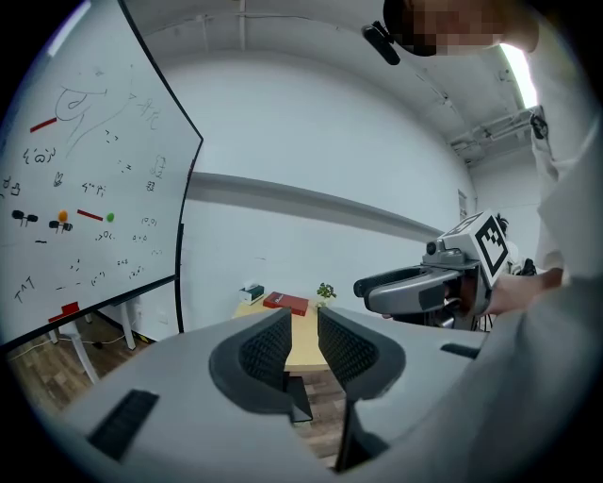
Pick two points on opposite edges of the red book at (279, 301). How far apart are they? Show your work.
Actual size ≈ 24.6 cm
Edges: (264, 298), (306, 308)
Apparent size = √((306 - 264)² + (308 - 298)²) = 43 px
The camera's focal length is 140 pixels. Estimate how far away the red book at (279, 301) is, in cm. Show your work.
Depth = focal length · actual size / apparent size = 140 · 24.6 / 43 = 80.1 cm
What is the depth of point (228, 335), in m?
0.064
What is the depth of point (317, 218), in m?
1.033
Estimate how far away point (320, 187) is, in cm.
87.3
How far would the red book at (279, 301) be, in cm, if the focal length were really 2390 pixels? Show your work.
Depth = focal length · actual size / apparent size = 2390 · 24.6 / 43 = 1367.3 cm
